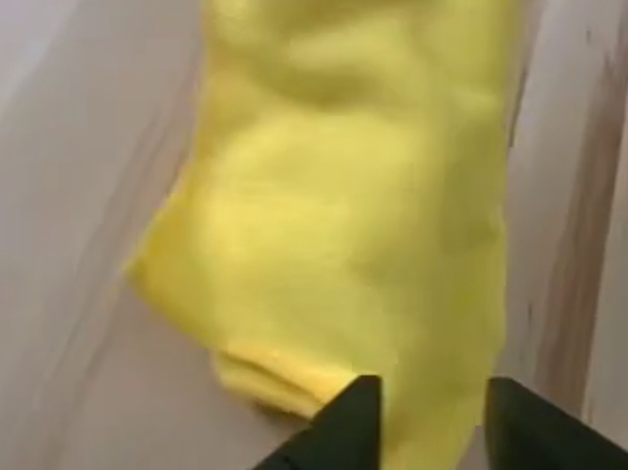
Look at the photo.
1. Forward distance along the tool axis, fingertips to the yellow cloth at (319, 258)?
0.044 m.
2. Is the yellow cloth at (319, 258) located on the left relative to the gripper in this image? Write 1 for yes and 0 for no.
1
